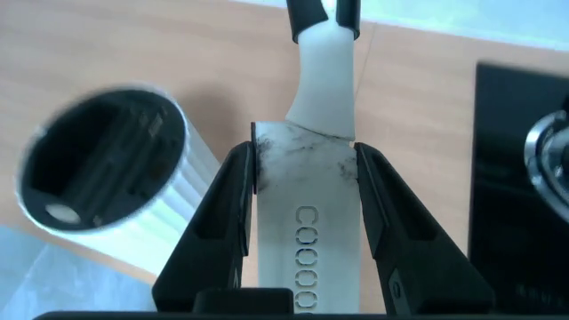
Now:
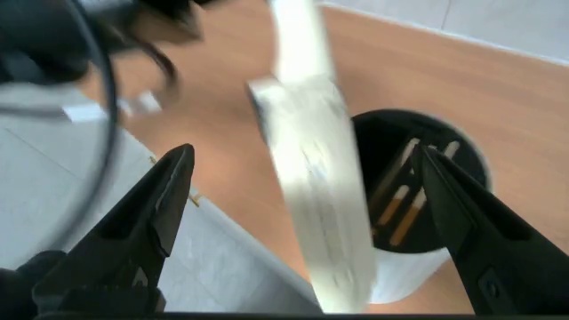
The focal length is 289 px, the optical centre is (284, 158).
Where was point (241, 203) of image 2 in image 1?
hidden
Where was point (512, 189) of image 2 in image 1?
hidden
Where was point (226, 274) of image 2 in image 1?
[125, 288]
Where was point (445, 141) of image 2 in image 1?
[164, 114]
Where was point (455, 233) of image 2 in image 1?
on the gripper
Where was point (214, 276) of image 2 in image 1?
[113, 295]
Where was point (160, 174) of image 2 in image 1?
on the gripper
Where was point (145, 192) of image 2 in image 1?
on the gripper
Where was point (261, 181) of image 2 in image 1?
hidden
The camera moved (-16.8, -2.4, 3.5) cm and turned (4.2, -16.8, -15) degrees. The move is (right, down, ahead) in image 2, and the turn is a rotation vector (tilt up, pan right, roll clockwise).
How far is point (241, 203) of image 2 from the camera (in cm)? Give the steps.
In image 1: hidden, so can't triangulate
Estimated depth ~ 49.8 cm
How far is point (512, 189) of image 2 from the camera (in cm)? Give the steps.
In image 1: hidden, so can't triangulate
Estimated depth ~ 42.4 cm
